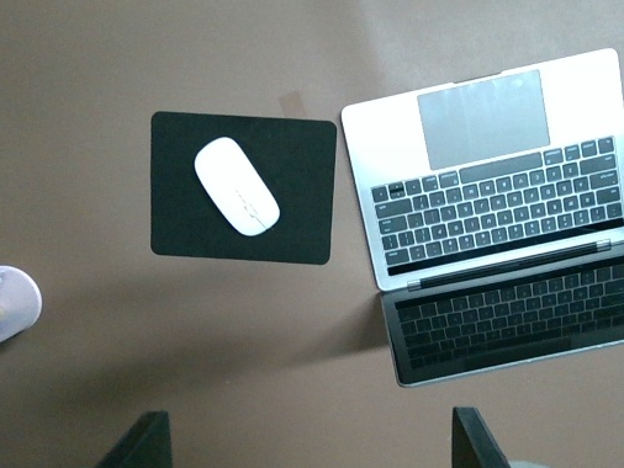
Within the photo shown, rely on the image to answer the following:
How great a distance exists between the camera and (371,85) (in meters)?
0.517

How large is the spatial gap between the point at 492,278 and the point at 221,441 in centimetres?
38.0

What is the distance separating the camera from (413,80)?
0.513m

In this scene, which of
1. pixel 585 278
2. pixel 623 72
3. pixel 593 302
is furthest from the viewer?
pixel 623 72

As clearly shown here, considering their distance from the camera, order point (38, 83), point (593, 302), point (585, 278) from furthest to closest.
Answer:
point (38, 83) > point (585, 278) > point (593, 302)

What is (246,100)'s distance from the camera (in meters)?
0.529

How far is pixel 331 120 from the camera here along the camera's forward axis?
525mm

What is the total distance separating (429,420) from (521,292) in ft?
0.695

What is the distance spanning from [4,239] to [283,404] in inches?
14.87

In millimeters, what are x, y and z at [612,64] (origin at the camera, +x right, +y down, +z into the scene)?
(323, -183, 491)

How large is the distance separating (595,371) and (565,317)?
22.0cm

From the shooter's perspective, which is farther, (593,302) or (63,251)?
(63,251)

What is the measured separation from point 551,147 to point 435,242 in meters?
0.164

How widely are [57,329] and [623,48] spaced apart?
716mm

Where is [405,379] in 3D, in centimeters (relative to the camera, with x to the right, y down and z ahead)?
(7.1, 11.1, 35.6)

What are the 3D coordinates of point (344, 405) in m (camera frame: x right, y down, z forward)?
(0.040, 0.208, 0.573)

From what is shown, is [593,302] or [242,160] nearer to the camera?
[593,302]

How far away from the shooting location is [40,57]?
539mm

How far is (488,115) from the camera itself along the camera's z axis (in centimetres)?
50.7

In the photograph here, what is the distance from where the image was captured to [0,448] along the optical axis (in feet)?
2.013

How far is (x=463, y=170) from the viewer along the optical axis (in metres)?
0.517

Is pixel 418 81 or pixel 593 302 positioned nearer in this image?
pixel 593 302

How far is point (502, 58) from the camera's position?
1.647ft
